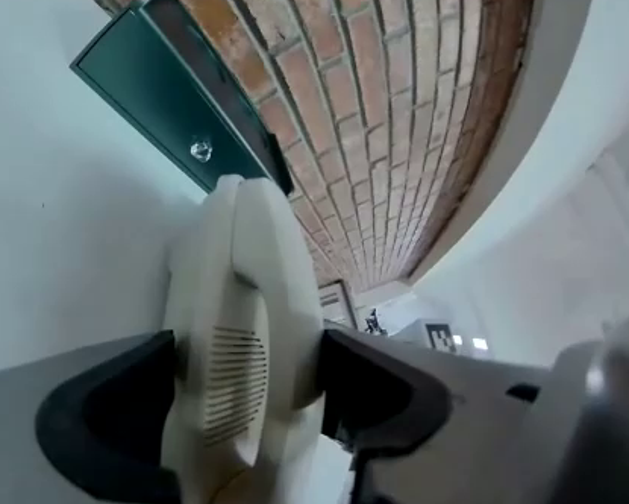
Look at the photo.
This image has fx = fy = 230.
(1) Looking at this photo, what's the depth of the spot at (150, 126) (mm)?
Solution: 134
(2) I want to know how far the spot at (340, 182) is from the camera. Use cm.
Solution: 60.3
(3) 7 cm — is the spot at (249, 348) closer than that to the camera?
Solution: no
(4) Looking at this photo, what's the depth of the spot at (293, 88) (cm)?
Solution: 30.7
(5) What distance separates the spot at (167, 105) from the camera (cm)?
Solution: 12.6
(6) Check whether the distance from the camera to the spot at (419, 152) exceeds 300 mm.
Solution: yes
